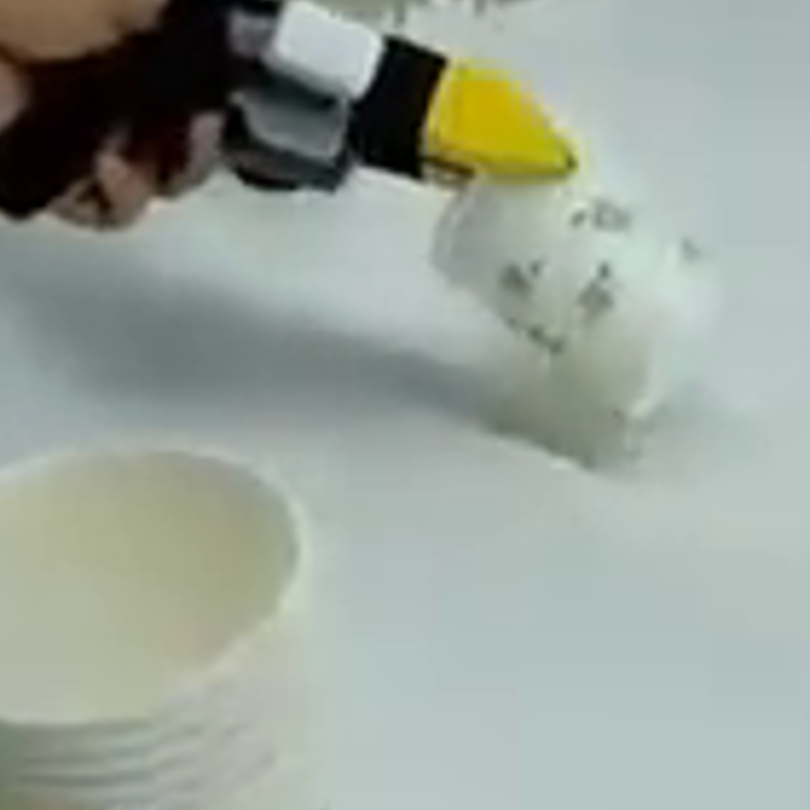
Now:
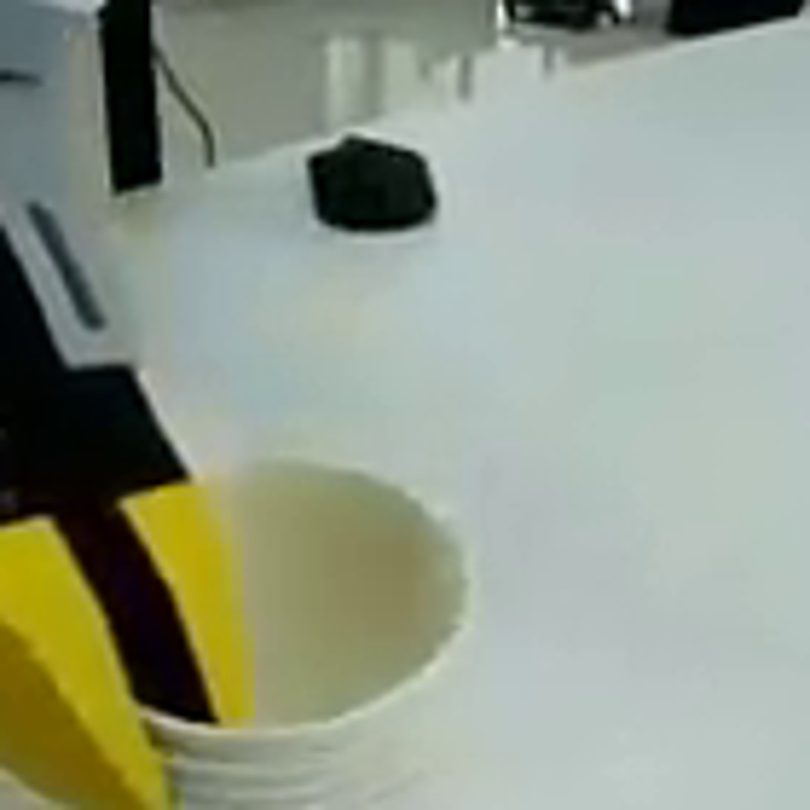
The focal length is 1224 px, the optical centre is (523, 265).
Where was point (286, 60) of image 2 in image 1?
hidden
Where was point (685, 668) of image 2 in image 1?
[626, 593]
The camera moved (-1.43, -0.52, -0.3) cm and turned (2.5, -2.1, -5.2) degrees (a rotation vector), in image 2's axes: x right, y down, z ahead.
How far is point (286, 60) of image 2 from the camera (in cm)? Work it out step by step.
Same point in image 1: hidden, so can't triangulate
Depth by eye ≈ 406.3 cm
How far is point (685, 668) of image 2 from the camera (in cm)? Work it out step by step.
Same point in image 1: (626, 593)
Lens distortion: too large to triangulate
Depth by eye ≈ 33.4 cm
